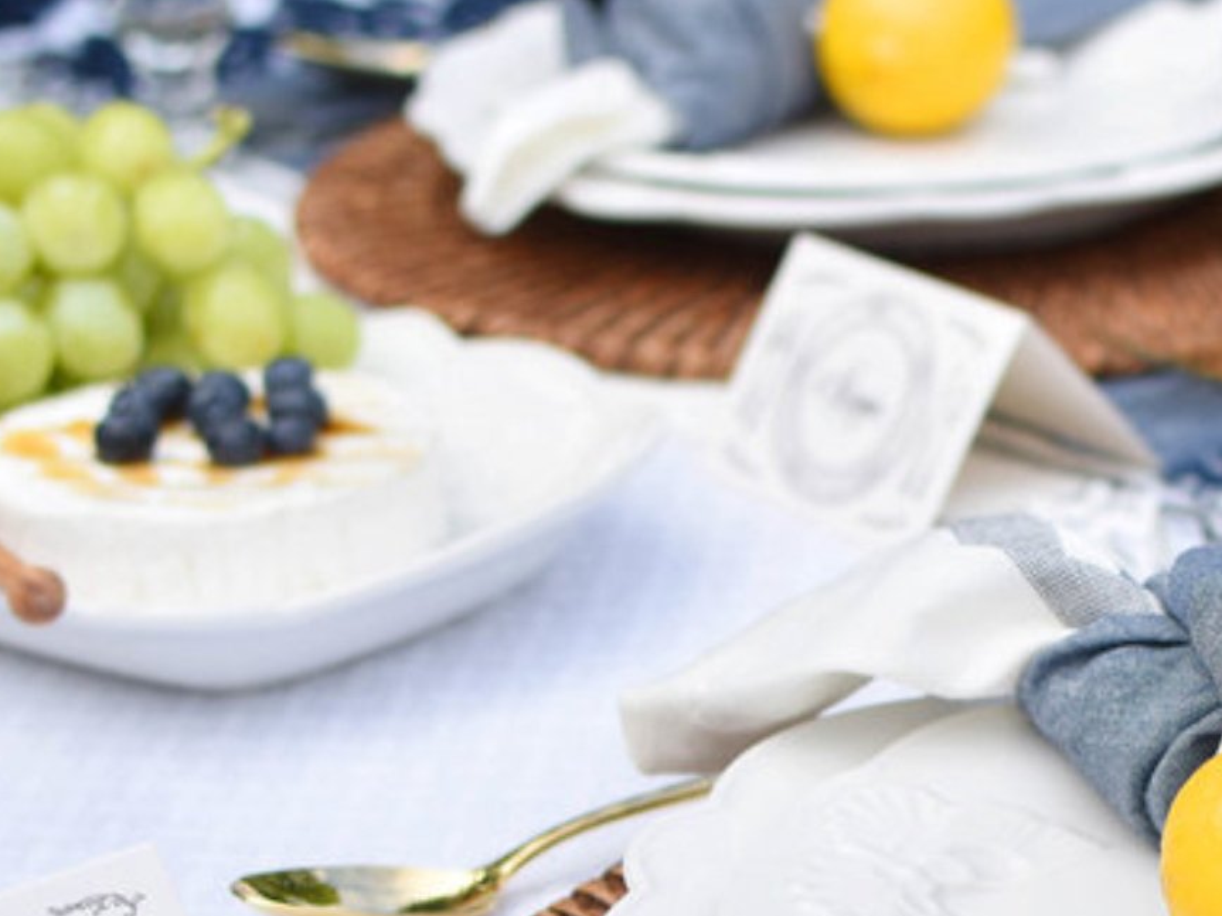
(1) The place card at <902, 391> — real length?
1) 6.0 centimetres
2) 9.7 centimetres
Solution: 2) 9.7 centimetres
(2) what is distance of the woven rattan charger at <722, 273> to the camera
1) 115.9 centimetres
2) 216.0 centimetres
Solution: 1) 115.9 centimetres
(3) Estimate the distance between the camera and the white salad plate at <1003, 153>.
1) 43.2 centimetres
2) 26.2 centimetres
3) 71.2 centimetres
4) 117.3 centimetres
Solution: 4) 117.3 centimetres
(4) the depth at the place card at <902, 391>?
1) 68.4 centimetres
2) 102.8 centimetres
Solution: 2) 102.8 centimetres
